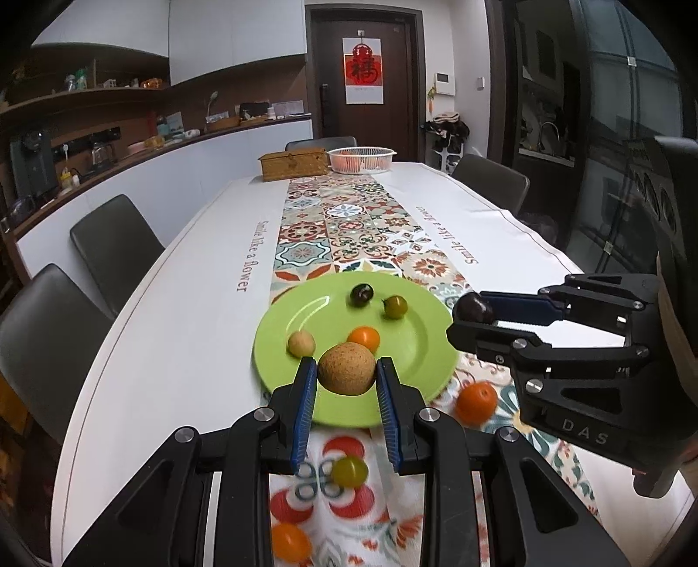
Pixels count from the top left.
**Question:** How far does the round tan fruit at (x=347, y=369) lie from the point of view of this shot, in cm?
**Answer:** The round tan fruit at (x=347, y=369) sits about 11.7 centimeters away.

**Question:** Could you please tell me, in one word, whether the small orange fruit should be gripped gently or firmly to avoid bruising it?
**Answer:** Gently

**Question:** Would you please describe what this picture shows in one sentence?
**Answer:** A black gripper holds a round brown object over a green plate with small round fruits on a long white table with a patterned runner, while another black gripper holds a dark round object on the right.

